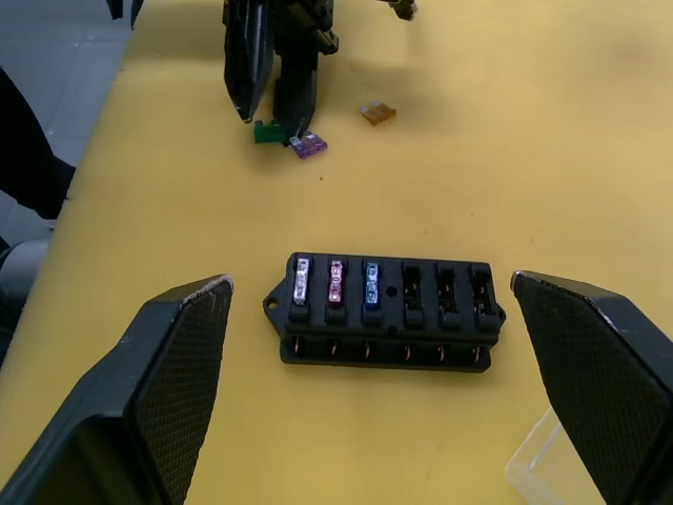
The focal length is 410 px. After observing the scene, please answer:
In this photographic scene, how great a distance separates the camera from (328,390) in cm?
19.0

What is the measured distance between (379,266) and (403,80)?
16.7cm

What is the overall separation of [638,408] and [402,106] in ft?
0.812

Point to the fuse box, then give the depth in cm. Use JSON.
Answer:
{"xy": [388, 310], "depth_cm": 17.7}

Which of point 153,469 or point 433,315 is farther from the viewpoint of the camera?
point 433,315

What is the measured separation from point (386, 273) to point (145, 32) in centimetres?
28.0

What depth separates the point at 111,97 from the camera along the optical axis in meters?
0.282

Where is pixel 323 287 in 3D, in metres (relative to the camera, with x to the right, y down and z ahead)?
(-0.006, 0.017, 0.182)

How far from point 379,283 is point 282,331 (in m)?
0.047

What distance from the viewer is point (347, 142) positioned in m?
0.262

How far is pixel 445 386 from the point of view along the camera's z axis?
0.626ft

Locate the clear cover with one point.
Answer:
(543, 465)

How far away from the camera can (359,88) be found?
285 mm

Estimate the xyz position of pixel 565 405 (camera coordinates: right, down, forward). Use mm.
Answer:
(46, 31, 82)

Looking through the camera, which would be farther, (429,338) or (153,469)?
(429,338)

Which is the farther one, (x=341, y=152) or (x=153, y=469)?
(x=341, y=152)

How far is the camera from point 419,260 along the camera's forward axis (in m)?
0.189

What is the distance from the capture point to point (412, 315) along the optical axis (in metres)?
0.173

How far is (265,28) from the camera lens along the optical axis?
0.748ft
